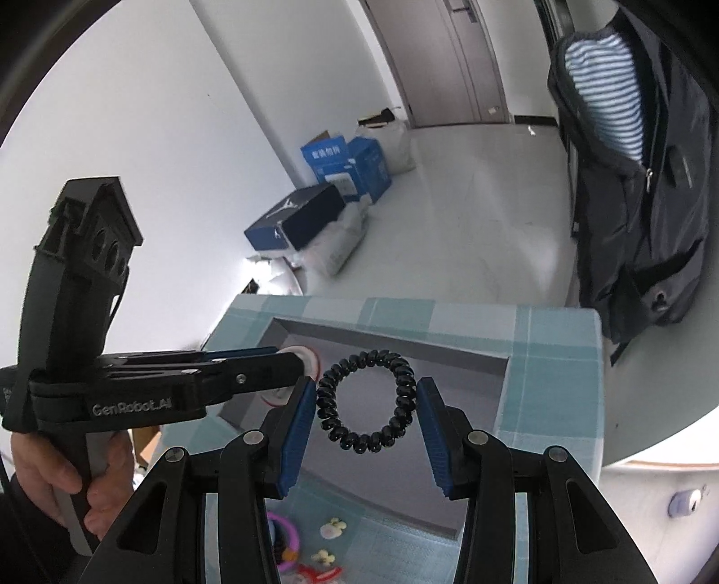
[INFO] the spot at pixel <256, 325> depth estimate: 32.2 centimeters.
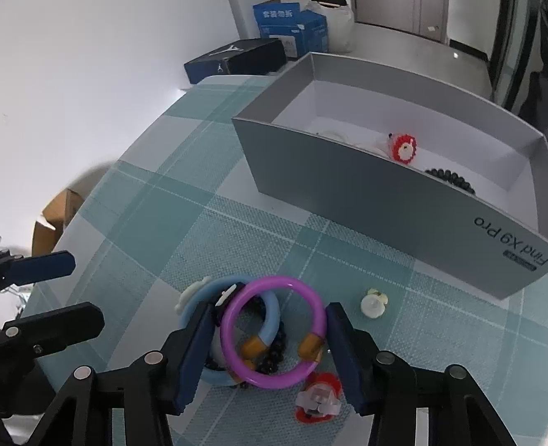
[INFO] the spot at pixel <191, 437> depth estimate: 9.8 centimeters.
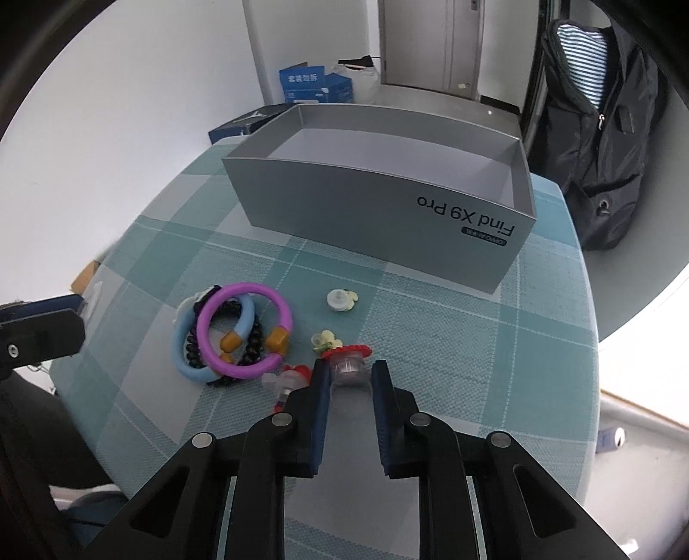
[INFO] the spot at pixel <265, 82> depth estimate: 92.6 centimeters.
